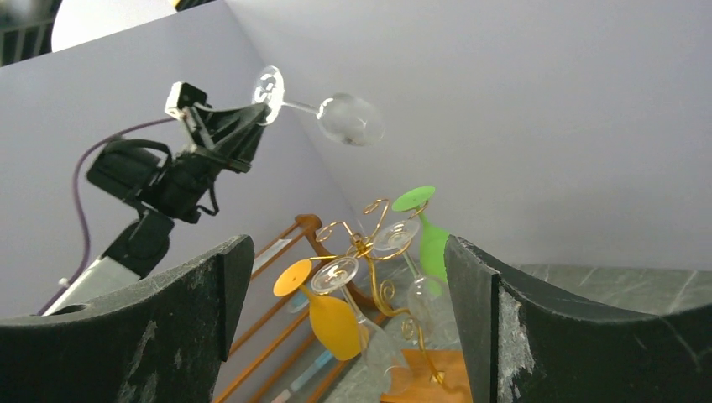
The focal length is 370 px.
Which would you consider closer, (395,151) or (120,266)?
(120,266)

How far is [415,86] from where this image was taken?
0.757m

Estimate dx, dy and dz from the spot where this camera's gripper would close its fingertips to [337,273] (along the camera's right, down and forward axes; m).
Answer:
(-0.027, 0.079, 0.339)

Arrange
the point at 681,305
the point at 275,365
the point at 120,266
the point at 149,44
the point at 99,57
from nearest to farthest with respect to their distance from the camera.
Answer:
the point at 120,266 < the point at 681,305 < the point at 99,57 < the point at 149,44 < the point at 275,365

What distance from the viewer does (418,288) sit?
1.684ft

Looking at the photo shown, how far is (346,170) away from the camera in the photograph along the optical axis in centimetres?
106.3

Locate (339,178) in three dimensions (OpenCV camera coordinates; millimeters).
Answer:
(-70, -65, 1105)

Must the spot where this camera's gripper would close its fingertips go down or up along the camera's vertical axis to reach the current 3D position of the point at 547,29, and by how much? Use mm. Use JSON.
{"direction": "up", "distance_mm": 280}

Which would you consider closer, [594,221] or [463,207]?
[594,221]

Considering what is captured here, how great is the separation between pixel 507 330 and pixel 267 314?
89.6 cm

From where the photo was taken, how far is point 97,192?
0.735m

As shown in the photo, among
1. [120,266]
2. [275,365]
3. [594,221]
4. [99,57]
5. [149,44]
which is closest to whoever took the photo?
[120,266]

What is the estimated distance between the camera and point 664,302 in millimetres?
595

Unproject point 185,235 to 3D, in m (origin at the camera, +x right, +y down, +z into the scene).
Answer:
(-0.409, 0.082, 0.835)

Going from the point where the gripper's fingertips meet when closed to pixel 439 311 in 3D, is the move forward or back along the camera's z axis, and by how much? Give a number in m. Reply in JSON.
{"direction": "forward", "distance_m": 0.366}

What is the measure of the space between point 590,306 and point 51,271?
34.67 inches

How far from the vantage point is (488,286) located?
0.317ft

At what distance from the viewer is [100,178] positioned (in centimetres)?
43.3

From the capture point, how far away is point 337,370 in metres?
0.812

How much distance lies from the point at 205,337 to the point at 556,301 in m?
0.092

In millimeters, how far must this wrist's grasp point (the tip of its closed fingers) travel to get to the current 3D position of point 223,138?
326

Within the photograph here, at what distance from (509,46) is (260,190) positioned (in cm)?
67.3

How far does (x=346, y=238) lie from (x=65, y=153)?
2.341 ft

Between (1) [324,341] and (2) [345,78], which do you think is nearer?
(1) [324,341]

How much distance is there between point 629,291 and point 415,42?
0.603 m

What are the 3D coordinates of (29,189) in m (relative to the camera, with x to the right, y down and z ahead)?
(-0.617, -0.020, 0.667)

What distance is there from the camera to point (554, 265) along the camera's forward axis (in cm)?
78.7
